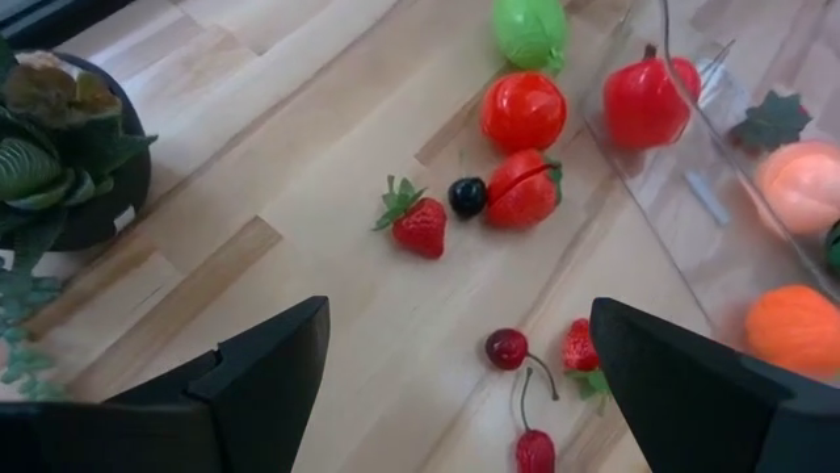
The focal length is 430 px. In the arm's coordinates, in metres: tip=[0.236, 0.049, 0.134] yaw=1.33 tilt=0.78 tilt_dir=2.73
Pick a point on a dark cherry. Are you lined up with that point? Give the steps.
Dark cherry: pixel (467, 197)
Spot straight below the gripper: (403, 375)
Error right in the image ~ 0.034 m
Error up in the image ~ 0.100 m
Image right, in the arm's axes = (cos(yaw), sin(yaw)) = (cos(1.33), sin(1.33)) = (0.238, 0.971)
Image up, in the arm's axes = (-sin(yaw), cos(yaw)) = (-0.971, 0.238)
Move = error right * image right + error up * image up = 0.034 * (0.238, 0.971) + 0.100 * (-0.971, 0.238) = (-0.089, 0.057) m
New position = tip + move = (0.236, 0.049) + (-0.089, 0.057) = (0.147, 0.106) m
Distance to move = sqrt((-0.089)**2 + 0.057**2) = 0.106 m
Lined up (within 0.02 m)? 0.106 >= 0.02, so no
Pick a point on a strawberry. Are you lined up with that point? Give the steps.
Strawberry: pixel (420, 226)
Spot straight below the gripper: (403, 375)
Error right in the image ~ 0.006 m
Error up in the image ~ 0.078 m
Image right, in the arm's axes = (cos(yaw), sin(yaw)) = (cos(1.33), sin(1.33)) = (0.238, 0.971)
Image up, in the arm's axes = (-sin(yaw), cos(yaw)) = (-0.971, 0.238)
Move = error right * image right + error up * image up = 0.006 * (0.238, 0.971) + 0.078 * (-0.971, 0.238) = (-0.074, 0.024) m
New position = tip + move = (0.236, 0.049) + (-0.074, 0.024) = (0.162, 0.073) m
Distance to move = sqrt((-0.074)**2 + 0.024**2) = 0.078 m
Lined up (within 0.02 m)? 0.078 >= 0.02, so no
